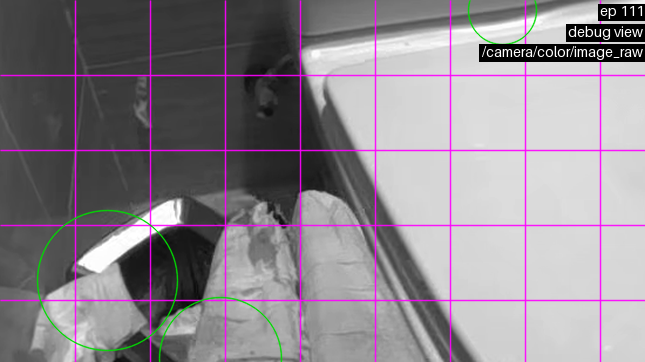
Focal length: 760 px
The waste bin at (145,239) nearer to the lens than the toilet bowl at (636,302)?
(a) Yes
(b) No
(b) No
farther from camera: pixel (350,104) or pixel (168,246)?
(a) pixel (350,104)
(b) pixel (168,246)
(b) pixel (168,246)
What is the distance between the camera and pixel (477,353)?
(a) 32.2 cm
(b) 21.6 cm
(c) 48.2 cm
(c) 48.2 cm
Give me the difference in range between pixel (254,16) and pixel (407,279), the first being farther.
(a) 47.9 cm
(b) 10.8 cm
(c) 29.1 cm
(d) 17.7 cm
(a) 47.9 cm
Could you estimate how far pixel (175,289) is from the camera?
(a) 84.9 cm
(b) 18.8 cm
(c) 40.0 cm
(a) 84.9 cm
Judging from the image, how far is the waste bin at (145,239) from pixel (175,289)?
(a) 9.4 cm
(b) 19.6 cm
(a) 9.4 cm
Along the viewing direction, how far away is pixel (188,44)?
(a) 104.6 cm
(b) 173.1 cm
(a) 104.6 cm
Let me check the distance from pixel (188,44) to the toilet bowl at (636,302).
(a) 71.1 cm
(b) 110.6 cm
(a) 71.1 cm
